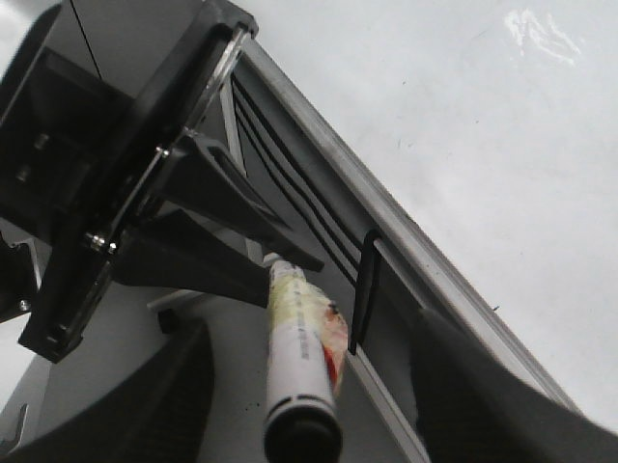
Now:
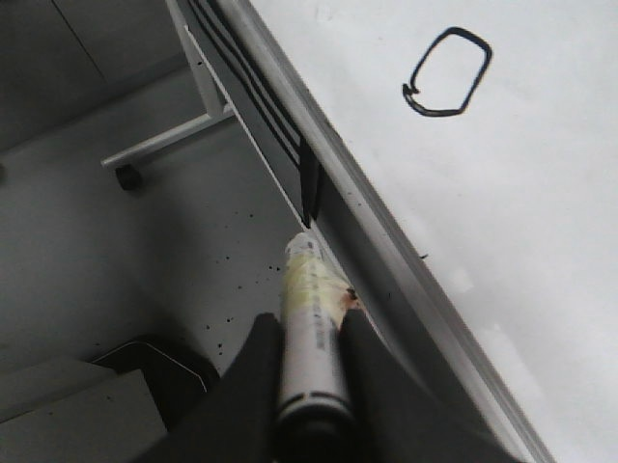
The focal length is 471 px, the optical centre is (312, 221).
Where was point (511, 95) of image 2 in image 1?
[551, 179]
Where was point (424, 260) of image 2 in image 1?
[495, 311]
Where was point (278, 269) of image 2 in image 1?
hidden
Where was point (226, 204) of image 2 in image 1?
[259, 350]
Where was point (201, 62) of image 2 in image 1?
hidden
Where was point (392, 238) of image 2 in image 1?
[467, 297]
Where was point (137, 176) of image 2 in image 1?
[176, 320]
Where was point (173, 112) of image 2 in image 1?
hidden
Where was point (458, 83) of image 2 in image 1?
[511, 176]
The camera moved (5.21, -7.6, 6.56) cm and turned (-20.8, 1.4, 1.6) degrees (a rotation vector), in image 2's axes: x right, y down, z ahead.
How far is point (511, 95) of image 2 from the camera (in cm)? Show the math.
Same point in image 1: (551, 179)
Lens distortion: small
With the camera's turn undone = (551, 179) rotated by (20.8, -1.4, -1.6) degrees = (558, -13)
Disparity in y = -13 - 95 = -108 px
Pixels from centre = -13 - 221 = -234 px
Depth = (focal length · move down - pixels from centre · move ahead) / disparity = (471 · (-7.6) - (-234) · 6.56) / (-108) = (-3579.6 - (-1535.04)) / (-108) = -2044.56 / (-108) = 18.9 cm
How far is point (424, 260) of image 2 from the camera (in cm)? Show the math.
Same point in image 1: (495, 311)
Lens distortion: small
With the camera's turn undone = (495, 311) rotated by (20.8, -1.4, -1.6) degrees = (482, 133)
Disparity in y = 133 - 260 = -127 px
Pixels from centre = 133 - 221 = -88 px
Depth = (focal length · move down - pixels from centre · move ahead) / disparity = (471 · (-7.6) - (-88) · 6.56) / (-127) = (-3579.6 - (-577.28)) / (-127) = -3002.32 / (-127) = 23.6 cm
